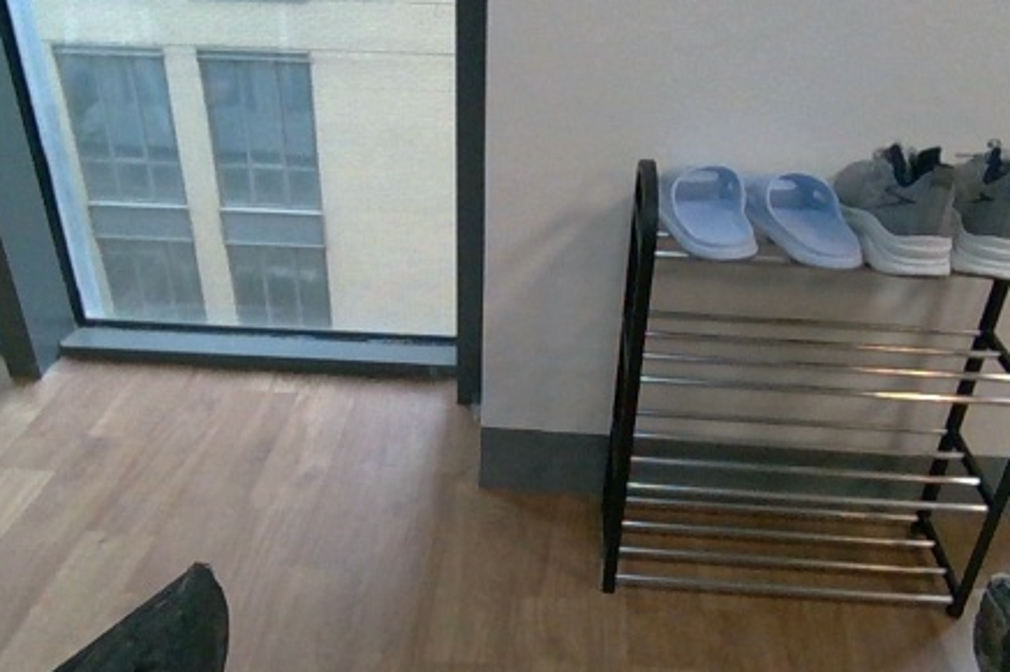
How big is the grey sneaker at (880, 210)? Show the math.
Actual span: about 11.5 cm
Opposite edges: (842, 210), (951, 210)
Span in pixels = 951 - 842 = 109 px
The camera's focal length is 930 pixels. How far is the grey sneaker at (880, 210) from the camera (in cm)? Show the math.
Depth = focal length * actual span / span in pixels = 930 * 11.5 / 109 = 98.1 cm
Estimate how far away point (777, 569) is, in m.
1.218
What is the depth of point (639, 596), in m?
1.175
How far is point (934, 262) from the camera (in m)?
0.976
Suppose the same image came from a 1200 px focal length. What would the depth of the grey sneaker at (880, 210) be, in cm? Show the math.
Depth = focal length * actual span / span in pixels = 1200 * 11.5 / 109 = 126.6 cm
